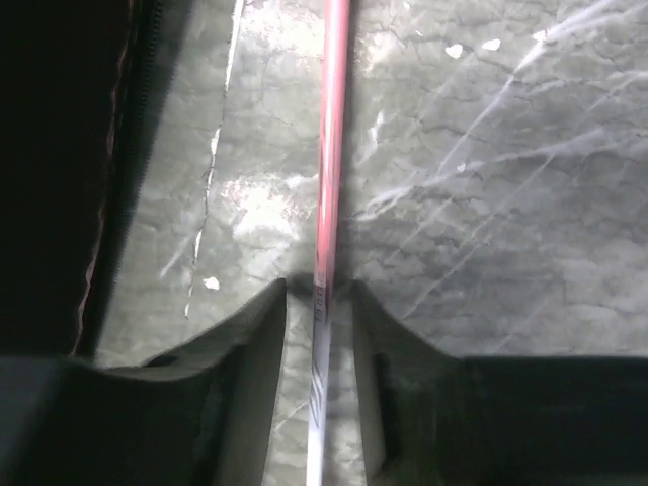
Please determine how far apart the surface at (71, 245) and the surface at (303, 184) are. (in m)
0.093 m.

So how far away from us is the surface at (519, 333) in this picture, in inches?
5.7 in.

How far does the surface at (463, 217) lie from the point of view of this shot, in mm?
136 mm.

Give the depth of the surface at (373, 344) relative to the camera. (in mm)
88 mm.

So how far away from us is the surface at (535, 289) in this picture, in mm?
140 mm.

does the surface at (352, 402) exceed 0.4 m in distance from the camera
No.

